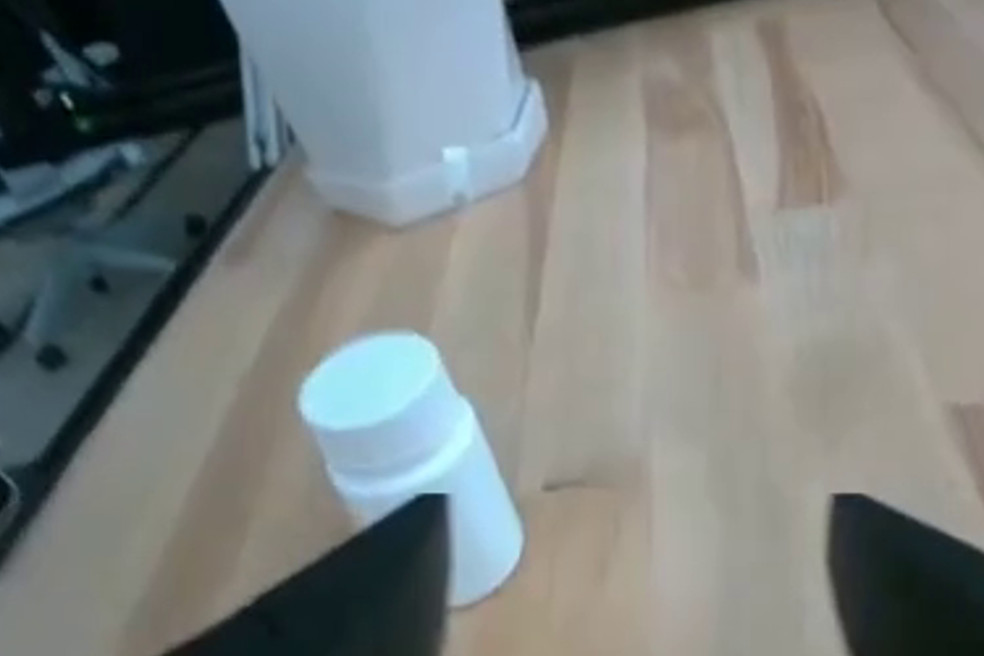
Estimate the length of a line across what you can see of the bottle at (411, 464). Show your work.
True span ≈ 7.8 cm
Endpoints: (350, 342), (479, 600)
Span in pixels = sqrt((479 - 350)^2 + (600 - 342)^2) = 288 px
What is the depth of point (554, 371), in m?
0.307
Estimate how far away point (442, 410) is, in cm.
20.5
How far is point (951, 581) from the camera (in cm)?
8.0
